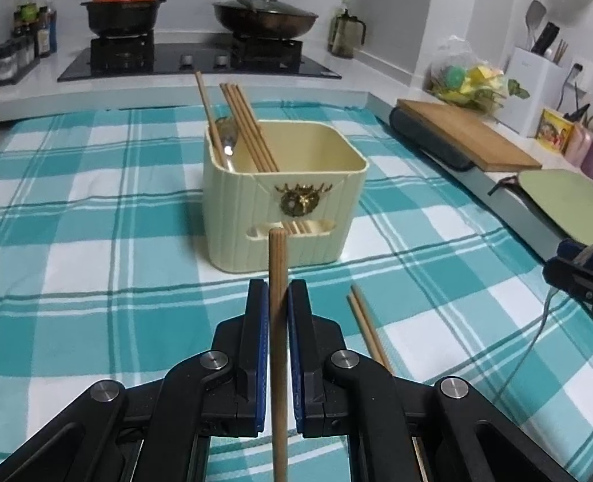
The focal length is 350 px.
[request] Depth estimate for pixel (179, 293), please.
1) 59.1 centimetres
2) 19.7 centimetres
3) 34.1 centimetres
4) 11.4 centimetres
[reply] 3) 34.1 centimetres
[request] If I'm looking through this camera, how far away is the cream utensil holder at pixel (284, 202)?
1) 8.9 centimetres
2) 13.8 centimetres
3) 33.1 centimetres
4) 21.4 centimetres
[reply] 3) 33.1 centimetres
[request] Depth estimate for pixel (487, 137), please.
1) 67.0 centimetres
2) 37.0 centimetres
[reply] 1) 67.0 centimetres
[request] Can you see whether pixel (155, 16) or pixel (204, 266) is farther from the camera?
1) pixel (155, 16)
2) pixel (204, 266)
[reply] 1) pixel (155, 16)
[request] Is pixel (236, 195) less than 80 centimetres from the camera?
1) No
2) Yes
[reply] 2) Yes
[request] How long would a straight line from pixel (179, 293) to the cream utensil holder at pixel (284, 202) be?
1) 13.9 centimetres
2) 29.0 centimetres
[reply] 1) 13.9 centimetres
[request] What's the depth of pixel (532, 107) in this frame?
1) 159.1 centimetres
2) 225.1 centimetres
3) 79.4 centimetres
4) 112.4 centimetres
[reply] 3) 79.4 centimetres
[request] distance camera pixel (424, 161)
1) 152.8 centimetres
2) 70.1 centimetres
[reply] 2) 70.1 centimetres
